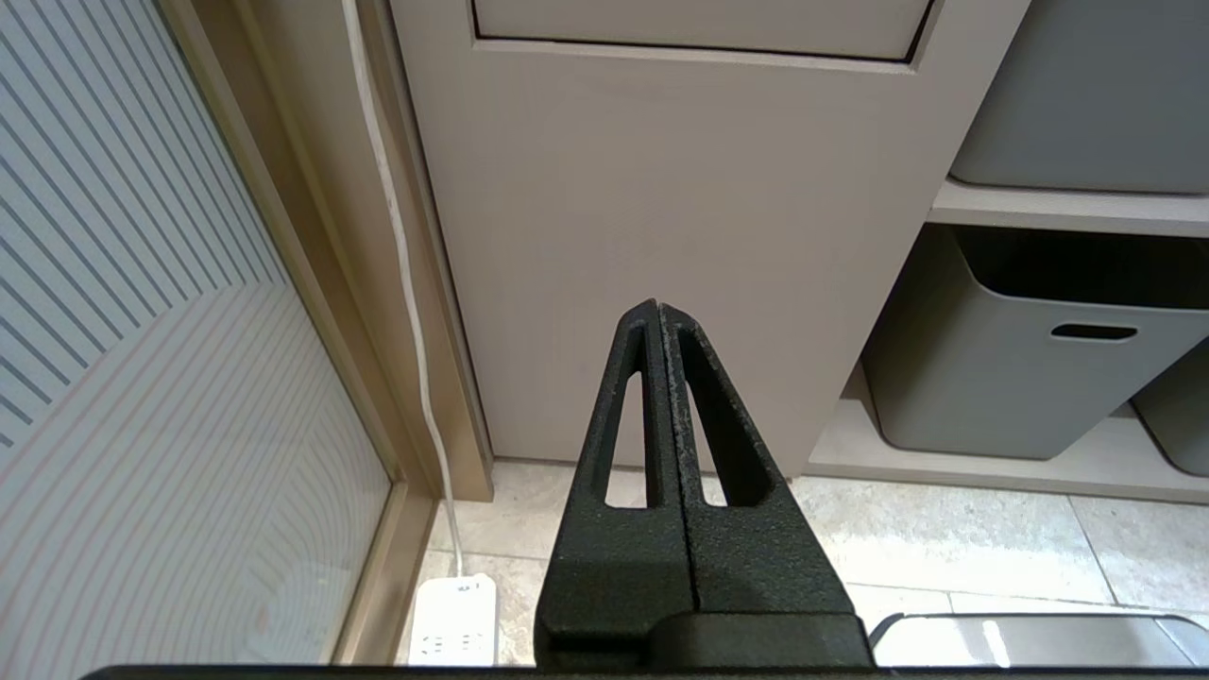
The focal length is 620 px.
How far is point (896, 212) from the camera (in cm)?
50.1
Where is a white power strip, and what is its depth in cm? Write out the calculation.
Pixel: (455, 629)
Edges: (413, 619), (496, 620)
Span in the image = √((496 - 413)² + (620 - 619)²) = 83 px
Real span ≈ 9.7 cm
Distance = focal length × real span / span in the image = 620 × 9.7 / 83 = 72.5 cm
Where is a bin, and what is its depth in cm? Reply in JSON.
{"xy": [1039, 319], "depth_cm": 61.1}
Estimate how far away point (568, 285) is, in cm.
60.4
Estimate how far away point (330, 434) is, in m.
0.572
